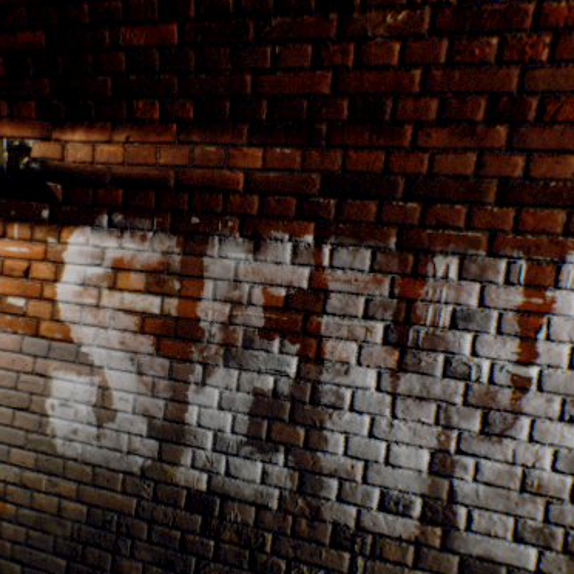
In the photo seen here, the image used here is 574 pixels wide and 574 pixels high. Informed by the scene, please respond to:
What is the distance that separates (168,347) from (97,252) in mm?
567

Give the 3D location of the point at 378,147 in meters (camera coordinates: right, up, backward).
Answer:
(0.33, 0.52, -2.03)

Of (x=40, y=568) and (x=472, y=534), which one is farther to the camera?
(x=40, y=568)

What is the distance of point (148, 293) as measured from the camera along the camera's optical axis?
217cm

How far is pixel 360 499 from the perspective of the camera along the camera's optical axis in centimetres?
196

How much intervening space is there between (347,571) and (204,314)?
120 cm

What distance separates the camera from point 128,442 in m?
2.11

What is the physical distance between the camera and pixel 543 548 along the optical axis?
6.11 ft

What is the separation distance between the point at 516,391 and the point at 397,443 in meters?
0.46

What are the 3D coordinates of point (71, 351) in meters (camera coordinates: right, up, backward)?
(-1.03, -0.31, -2.20)

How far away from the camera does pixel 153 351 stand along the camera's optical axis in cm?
214

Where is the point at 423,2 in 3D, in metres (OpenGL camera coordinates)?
(0.44, 0.96, -1.92)

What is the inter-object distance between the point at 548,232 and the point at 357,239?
25.5 inches

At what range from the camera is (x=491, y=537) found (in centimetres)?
189

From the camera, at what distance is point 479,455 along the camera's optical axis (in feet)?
6.32

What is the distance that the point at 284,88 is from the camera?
205 centimetres

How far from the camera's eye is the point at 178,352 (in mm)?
2126

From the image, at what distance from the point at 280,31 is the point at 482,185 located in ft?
3.12

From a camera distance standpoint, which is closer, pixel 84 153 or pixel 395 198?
pixel 395 198

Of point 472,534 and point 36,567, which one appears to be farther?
point 36,567

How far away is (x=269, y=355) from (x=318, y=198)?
67 cm
